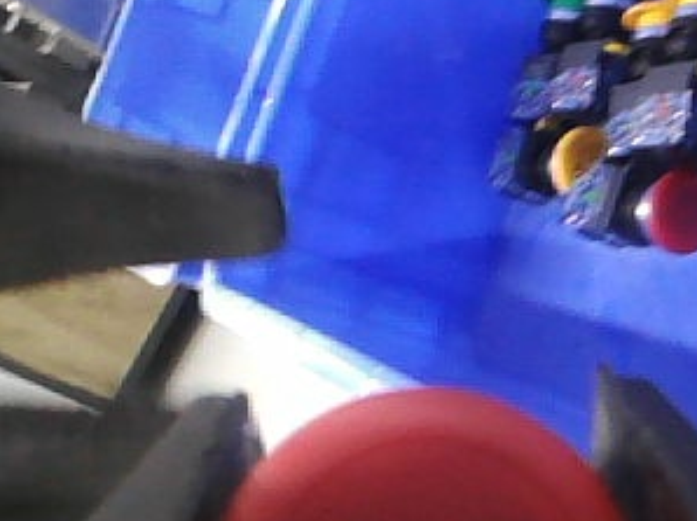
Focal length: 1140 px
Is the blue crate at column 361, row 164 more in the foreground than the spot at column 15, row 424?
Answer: No.
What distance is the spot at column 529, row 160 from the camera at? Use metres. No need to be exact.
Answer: 0.62m.
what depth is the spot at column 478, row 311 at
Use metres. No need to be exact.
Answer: 0.66m.
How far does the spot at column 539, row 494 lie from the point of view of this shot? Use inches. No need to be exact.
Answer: 4in.
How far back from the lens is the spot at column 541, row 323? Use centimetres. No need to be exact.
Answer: 61cm.
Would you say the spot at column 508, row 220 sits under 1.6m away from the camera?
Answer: Yes.
